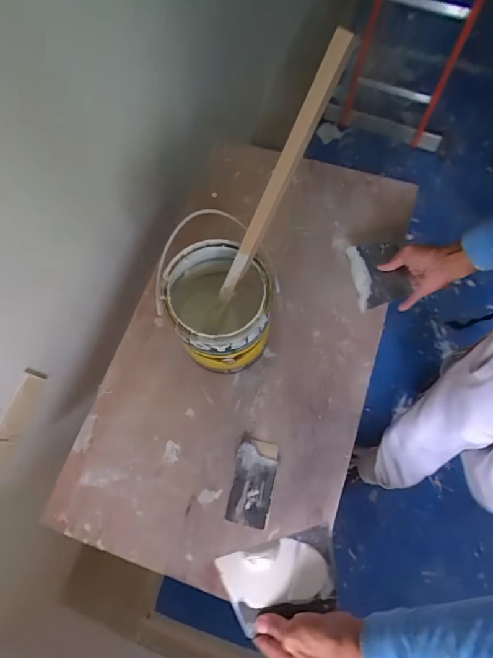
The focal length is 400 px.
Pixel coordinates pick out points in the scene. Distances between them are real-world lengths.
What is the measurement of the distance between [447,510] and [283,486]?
85.8 cm

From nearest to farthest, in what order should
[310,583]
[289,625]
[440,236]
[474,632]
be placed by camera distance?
[474,632] < [289,625] < [310,583] < [440,236]

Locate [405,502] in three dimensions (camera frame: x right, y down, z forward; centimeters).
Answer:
(50.4, 54.9, 126.8)

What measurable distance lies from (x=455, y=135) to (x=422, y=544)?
4.895 ft

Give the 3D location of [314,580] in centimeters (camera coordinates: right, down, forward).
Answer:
(8.5, 31.1, 49.5)

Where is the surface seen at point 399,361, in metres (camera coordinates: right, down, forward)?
(0.549, 0.116, 1.432)

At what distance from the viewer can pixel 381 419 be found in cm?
135.5

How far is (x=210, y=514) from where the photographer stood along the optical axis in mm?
674

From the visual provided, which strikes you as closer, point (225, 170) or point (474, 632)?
point (474, 632)

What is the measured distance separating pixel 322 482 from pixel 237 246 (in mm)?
421

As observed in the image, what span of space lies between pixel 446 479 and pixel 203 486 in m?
0.945

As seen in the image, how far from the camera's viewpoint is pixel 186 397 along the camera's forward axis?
0.738m

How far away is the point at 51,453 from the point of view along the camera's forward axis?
0.939 m

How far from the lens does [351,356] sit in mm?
747

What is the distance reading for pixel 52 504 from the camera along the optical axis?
2.269ft

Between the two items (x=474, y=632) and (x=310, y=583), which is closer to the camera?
(x=474, y=632)

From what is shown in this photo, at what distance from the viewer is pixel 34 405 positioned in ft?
2.743

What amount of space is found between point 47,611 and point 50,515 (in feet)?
1.886

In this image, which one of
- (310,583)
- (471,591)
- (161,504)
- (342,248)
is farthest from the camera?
(471,591)

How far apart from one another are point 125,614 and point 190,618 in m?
0.190

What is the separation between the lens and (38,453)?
0.910m

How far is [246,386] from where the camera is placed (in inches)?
28.96

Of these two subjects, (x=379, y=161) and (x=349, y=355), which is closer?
(x=349, y=355)
